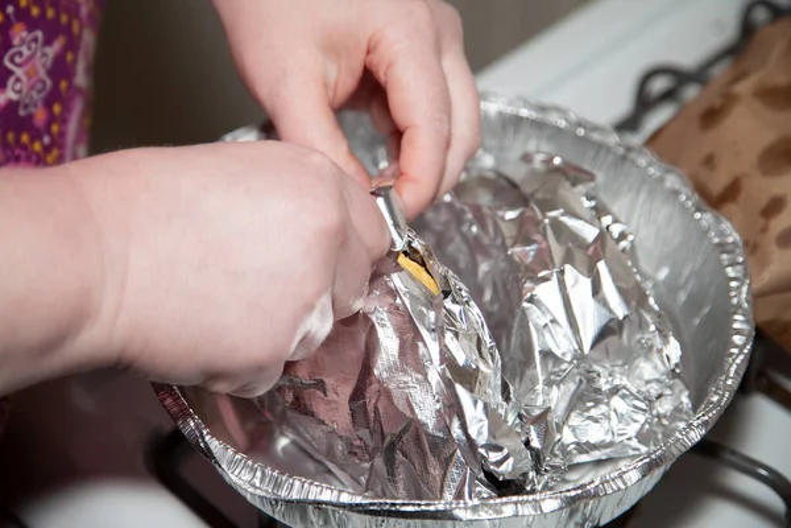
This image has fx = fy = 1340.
- farther from lens, pixel (559,413) or the ridged pan rim located at (550,499): Pixel (559,413)
- pixel (129,353) observed depth: 47.8 centimetres
- pixel (294,120) to the ridged pan rim located at (550,499) straight line: 20.1 centimetres
- pixel (742,317) z-depth: 58.1 centimetres
